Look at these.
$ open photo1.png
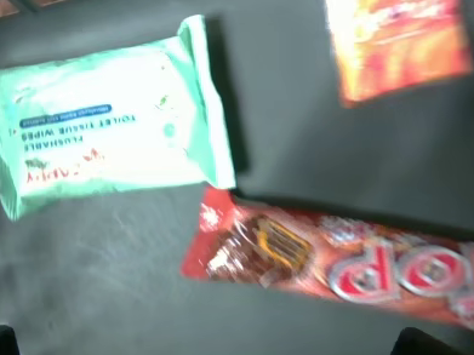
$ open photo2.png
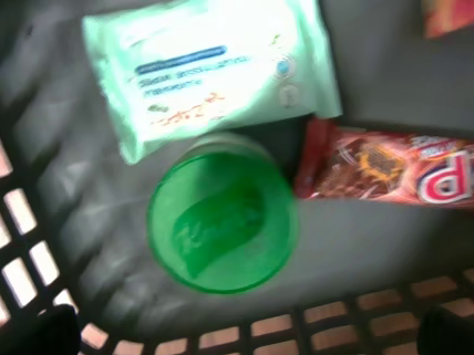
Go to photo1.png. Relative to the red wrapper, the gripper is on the left.
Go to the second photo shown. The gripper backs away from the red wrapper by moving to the left.
